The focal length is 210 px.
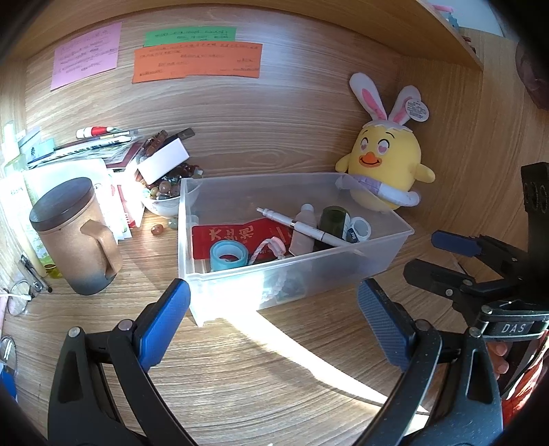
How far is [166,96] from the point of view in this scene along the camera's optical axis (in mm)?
259

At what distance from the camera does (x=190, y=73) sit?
25.0 cm

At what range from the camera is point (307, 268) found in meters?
0.178

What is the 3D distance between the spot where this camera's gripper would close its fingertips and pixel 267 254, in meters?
0.097

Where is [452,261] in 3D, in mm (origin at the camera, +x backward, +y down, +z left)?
(-285, 73, -331)

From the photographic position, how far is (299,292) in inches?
8.08

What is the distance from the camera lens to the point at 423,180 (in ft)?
0.959

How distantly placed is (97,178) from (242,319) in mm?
224

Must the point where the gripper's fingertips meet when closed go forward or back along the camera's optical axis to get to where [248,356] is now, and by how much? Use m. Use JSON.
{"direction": "forward", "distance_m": 0.031}

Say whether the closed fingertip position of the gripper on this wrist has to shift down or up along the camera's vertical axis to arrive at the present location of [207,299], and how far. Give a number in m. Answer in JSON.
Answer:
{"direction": "down", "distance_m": 0.027}

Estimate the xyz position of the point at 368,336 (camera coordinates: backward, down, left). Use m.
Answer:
(-0.184, 0.120, -0.099)

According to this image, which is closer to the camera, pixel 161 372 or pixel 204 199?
pixel 161 372

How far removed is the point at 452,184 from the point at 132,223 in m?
0.544

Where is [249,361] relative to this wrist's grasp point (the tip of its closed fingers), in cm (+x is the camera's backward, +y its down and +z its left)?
(-2.7, 8.9, 2.2)

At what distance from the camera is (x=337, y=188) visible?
0.344 metres

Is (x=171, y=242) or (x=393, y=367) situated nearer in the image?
(x=393, y=367)

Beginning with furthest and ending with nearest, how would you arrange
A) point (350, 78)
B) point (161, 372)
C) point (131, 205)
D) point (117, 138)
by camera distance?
point (350, 78), point (131, 205), point (117, 138), point (161, 372)

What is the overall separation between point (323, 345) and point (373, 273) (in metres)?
0.123

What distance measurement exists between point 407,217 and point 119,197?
0.521m

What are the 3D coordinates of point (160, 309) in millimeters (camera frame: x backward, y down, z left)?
(-77, 38, 50)

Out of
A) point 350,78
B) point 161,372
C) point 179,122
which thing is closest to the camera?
point 161,372

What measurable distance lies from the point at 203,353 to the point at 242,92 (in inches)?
14.30

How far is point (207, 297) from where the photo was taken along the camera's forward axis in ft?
0.513

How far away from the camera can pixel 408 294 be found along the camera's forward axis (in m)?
0.229

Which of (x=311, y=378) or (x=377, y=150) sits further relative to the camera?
(x=377, y=150)

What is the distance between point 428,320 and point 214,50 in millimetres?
490

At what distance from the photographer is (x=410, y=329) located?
61mm
